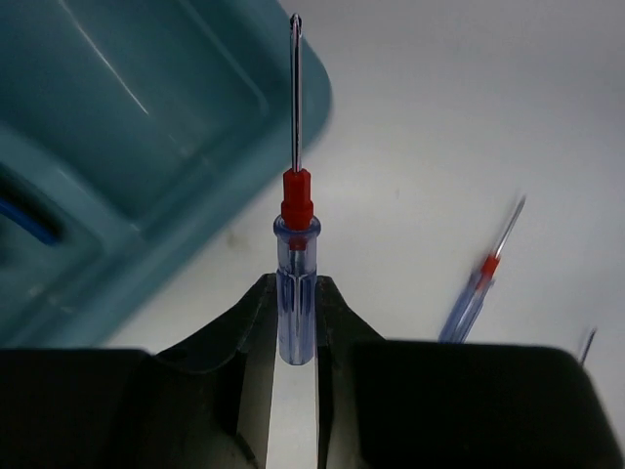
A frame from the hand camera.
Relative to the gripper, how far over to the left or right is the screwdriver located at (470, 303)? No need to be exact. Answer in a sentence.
Taken left-right from the claw, the screwdriver located at (470, 303) is located 15 cm right.
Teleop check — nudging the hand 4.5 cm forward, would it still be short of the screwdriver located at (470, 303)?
yep
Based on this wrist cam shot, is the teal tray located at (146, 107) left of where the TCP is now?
yep
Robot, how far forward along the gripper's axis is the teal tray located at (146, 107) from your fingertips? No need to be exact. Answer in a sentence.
Along where the gripper points, the separation between its tips and the teal tray located at (146, 107) is 13 cm.
